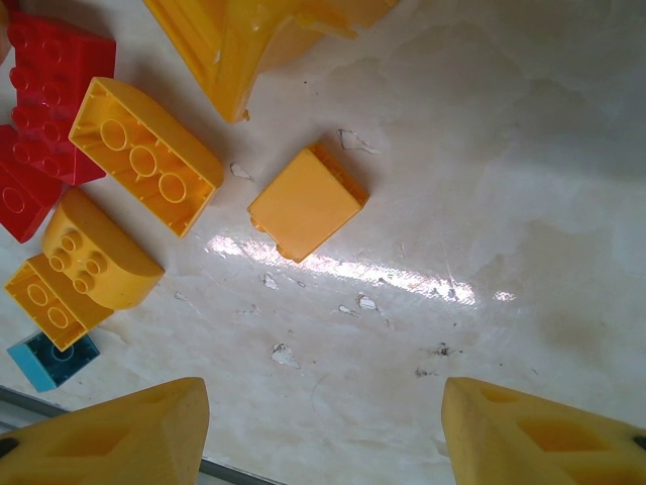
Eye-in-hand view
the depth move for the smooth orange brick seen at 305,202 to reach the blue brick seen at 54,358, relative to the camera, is farther
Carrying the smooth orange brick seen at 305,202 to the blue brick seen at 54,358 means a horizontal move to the left in the frame.
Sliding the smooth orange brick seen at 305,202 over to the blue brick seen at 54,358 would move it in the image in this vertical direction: down.
